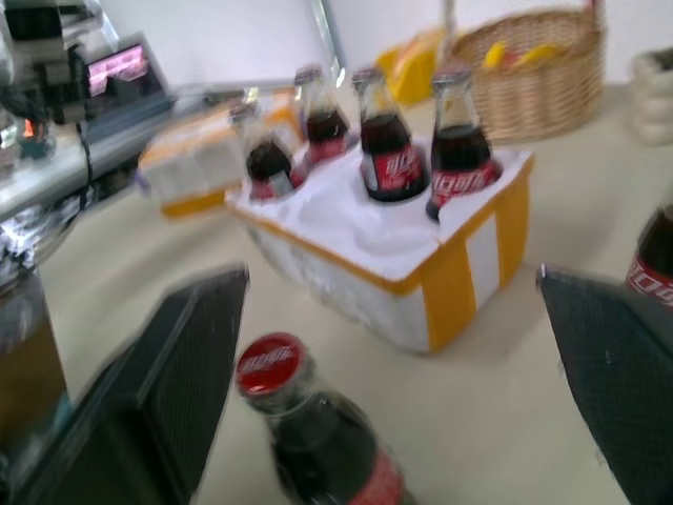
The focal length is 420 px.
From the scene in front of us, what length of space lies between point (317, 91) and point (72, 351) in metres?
0.406

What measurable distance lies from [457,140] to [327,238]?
4.79 inches

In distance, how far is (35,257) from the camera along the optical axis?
0.712 meters

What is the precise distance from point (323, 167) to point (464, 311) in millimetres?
197

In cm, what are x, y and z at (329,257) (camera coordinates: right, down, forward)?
(-0.2, 0.4, 32.3)

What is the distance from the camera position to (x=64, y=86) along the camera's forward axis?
0.392 meters

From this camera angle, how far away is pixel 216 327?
0.263ft

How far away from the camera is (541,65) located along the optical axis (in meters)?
0.485

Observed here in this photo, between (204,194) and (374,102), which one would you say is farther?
(204,194)

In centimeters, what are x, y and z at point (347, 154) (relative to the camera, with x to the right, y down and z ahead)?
(1.6, -10.1, 43.0)

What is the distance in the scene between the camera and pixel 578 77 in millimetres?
520

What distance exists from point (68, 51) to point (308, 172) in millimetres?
249

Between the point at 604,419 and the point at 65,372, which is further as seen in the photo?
the point at 65,372

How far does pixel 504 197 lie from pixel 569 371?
9.82 inches

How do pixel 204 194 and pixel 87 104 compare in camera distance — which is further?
pixel 204 194

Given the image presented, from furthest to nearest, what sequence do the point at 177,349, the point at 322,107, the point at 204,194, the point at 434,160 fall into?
the point at 204,194 > the point at 322,107 > the point at 434,160 > the point at 177,349

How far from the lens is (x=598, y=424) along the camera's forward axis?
3.09 inches

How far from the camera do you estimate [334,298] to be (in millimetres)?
382

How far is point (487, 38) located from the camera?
24.70 inches

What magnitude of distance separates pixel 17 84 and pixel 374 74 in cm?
33.0

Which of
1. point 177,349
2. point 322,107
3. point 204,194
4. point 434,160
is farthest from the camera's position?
point 204,194

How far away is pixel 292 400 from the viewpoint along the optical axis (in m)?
0.169

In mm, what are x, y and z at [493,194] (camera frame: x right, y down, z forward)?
(121, -43, 310)
